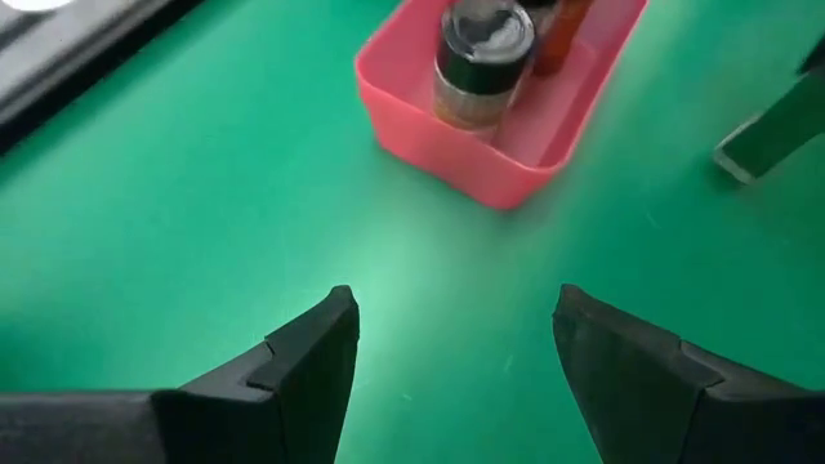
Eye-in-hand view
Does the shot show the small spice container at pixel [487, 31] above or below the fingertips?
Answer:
above
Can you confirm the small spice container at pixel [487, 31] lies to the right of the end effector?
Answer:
yes
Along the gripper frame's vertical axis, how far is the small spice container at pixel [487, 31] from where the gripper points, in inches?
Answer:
up 3.1 inches
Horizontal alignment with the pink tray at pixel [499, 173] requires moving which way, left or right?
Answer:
right
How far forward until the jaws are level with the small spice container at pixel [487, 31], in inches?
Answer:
4.4 inches
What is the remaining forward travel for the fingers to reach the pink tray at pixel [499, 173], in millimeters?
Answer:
129 millimeters
